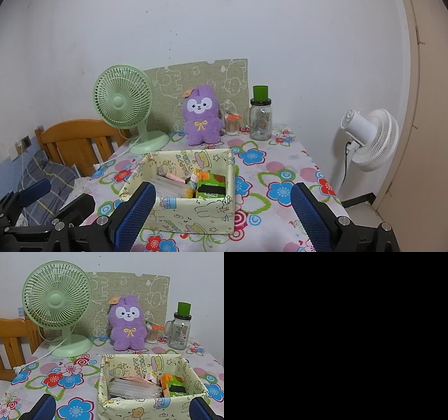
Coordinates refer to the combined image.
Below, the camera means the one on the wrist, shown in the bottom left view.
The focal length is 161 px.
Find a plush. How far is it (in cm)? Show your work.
Location: (127, 326)
Edges: (110, 326), (144, 321)
Size in pixels = sqrt((144 - 110)^2 + (326 - 321)^2) = 34 px
True size: about 13.0 cm
Distance from the camera = focal length * true size / size in pixels = 161 * 13.0 / 34 = 61.6 cm
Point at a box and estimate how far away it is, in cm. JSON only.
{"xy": [146, 415], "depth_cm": 24.4}
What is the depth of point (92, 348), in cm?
60.2
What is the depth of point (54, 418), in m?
0.30
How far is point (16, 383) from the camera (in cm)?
38.7
